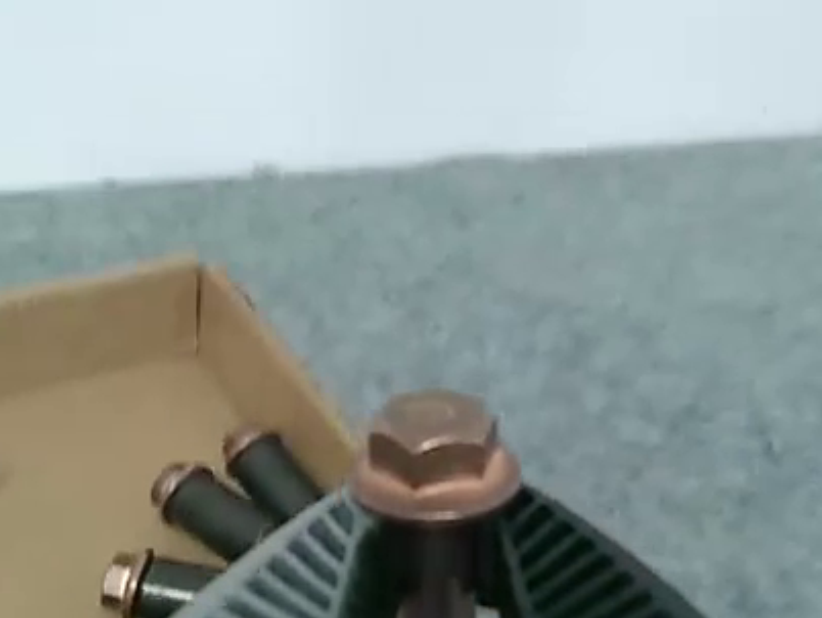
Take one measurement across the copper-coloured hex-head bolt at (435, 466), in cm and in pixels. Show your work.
Actual span ≈ 1.8 cm
Edges: (435, 389), (435, 522)
Span in the image = 522 - 389 = 133 px
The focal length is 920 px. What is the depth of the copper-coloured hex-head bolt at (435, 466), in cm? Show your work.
Depth = focal length * actual span / span in the image = 920 * 1.8 / 133 = 12.5 cm
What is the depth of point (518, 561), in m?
0.107
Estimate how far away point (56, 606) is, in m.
0.284
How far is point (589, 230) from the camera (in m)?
0.494
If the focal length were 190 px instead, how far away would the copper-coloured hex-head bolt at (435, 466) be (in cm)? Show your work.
Depth = focal length * actual span / span in the image = 190 * 1.8 / 133 = 2.6 cm
